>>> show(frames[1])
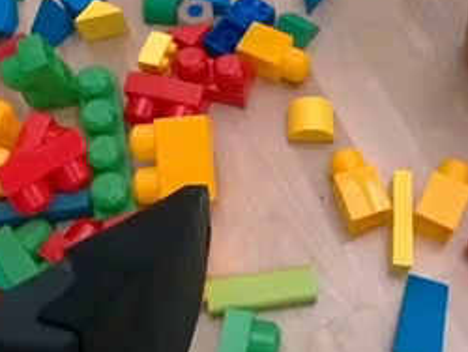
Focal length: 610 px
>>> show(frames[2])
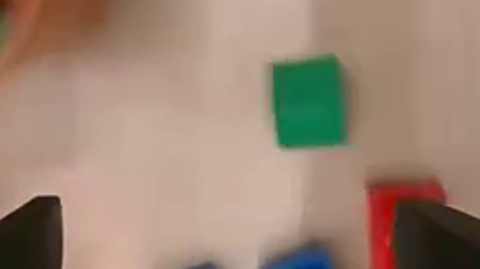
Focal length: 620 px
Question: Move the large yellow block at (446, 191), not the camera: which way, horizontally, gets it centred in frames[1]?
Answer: left

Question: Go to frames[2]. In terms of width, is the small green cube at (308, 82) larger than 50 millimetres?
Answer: nope

